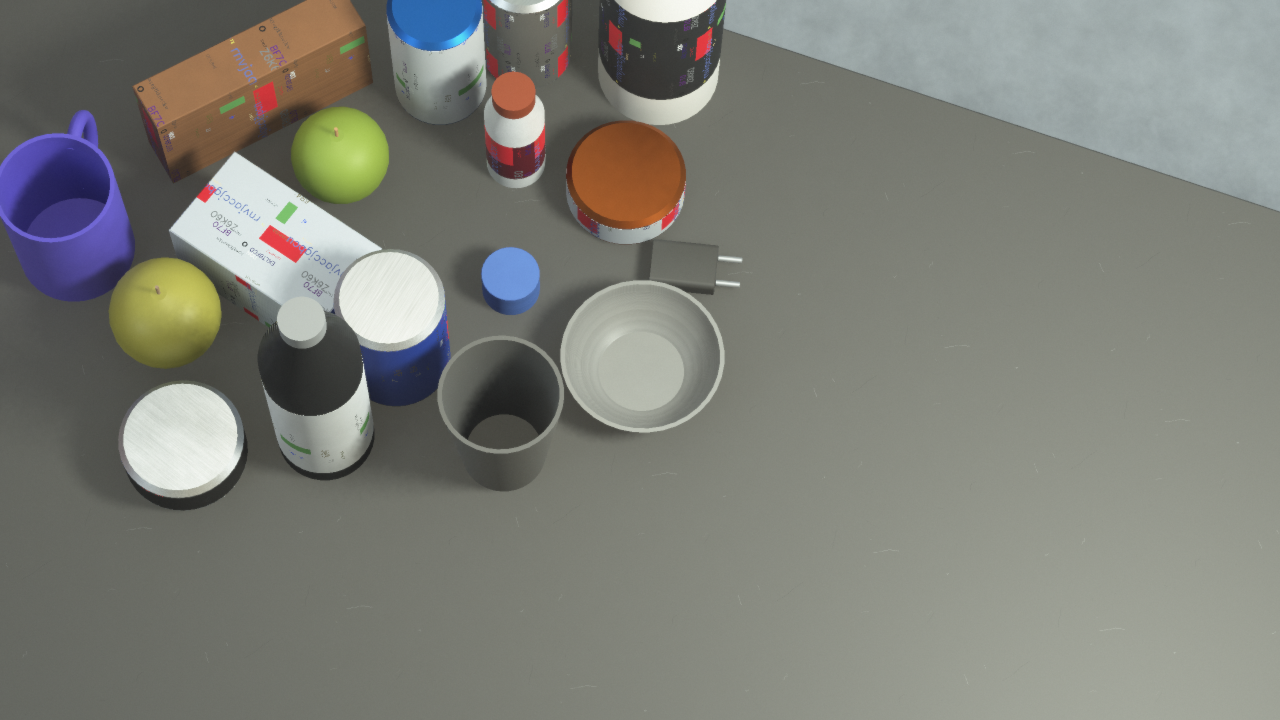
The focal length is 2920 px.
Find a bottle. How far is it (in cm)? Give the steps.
Position in the image: (514, 131)
Endpoints: (485, 129), (544, 129)
Span in pixels = 544 − 485 = 59 px
Actual span ≈ 4.1 cm
Depth = focal length × actual span ÷ span in pixels = 2920 × 4.1 ÷ 59 = 202.9 cm
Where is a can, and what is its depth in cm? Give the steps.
Position in the image: (183, 445)
Endpoints: (159, 385), (207, 505)
Span in pixels = √((207 − 159)² + (505 − 385)²) = 129 px
Actual span ≈ 9.0 cm
Depth = focal length × actual span ÷ span in pixels = 2920 × 9.0 ÷ 129 = 203.7 cm
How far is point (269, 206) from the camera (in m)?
2.012
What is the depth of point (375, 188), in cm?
206.7
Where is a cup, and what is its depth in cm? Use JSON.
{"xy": [501, 409], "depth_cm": 201.9}
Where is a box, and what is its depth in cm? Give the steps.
Position in the image: (254, 84)
Endpoints: (148, 136), (365, 28)
Span in pixels = √((365 − 148)² + (136 − 28)²) = 242 px
Actual span ≈ 16.8 cm
Depth = focal length × actual span ÷ span in pixels = 2920 × 16.8 ÷ 242 = 202.7 cm
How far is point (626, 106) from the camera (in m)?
2.104
